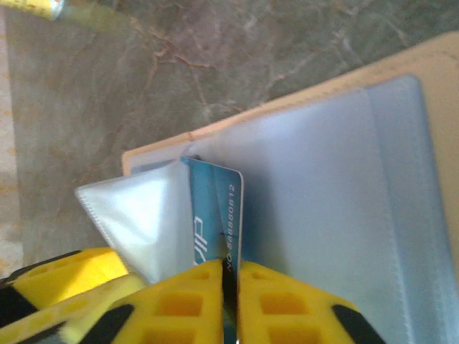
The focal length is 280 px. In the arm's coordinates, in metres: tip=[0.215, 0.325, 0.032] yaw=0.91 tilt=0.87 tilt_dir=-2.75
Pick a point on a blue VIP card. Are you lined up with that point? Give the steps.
Blue VIP card: pixel (216, 185)
Where the gripper would land if it went straight down: (265, 261)
Error right in the image ≈ -0.009 m
Error up in the image ≈ 0.030 m
Image right, in the arm's axes = (cos(yaw), sin(yaw)) = (cos(0.91), sin(0.91)) = (0.614, 0.790)
Image up, in the arm's axes = (-sin(yaw), cos(yaw)) = (-0.790, 0.614)
Move = error right × image right + error up × image up = -0.009 × (0.614, 0.790) + 0.030 × (-0.790, 0.614) = (-0.029, 0.011) m
Target = tip + move = (0.215, 0.325) + (-0.029, 0.011) = (0.186, 0.336) m
Length of the move = √((-0.029)² + 0.011²) = 0.031 m
Lined up (within 0.02 m)? 0.031 ≥ 0.02, so no
